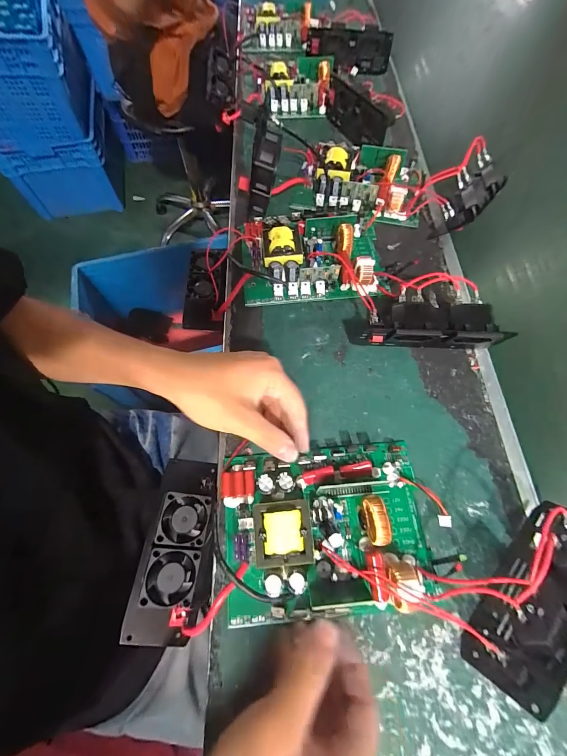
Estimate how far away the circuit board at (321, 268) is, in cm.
36.6
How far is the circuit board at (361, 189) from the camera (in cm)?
41.2
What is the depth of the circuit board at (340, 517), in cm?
25.1
